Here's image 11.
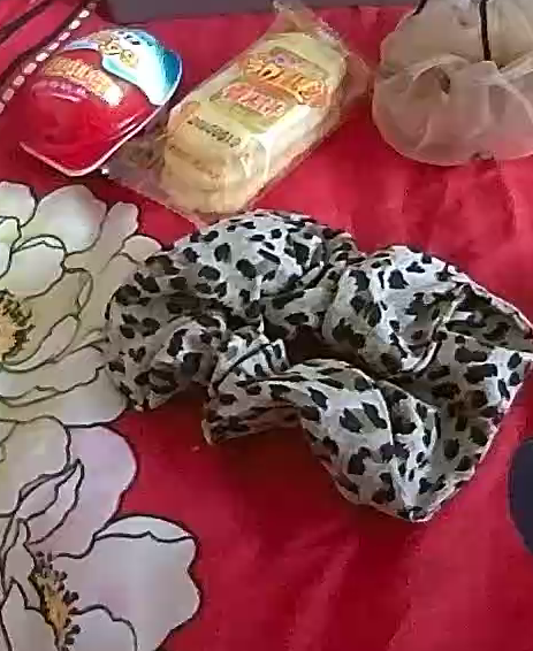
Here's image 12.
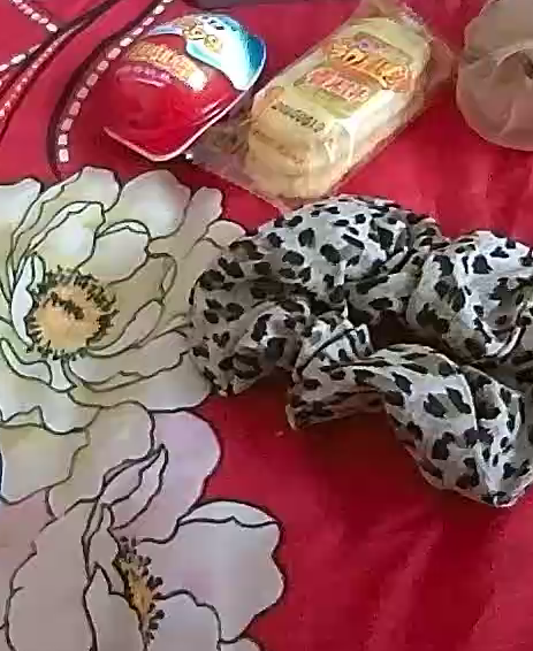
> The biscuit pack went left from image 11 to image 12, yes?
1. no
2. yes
1
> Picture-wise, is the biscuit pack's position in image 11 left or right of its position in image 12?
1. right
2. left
2
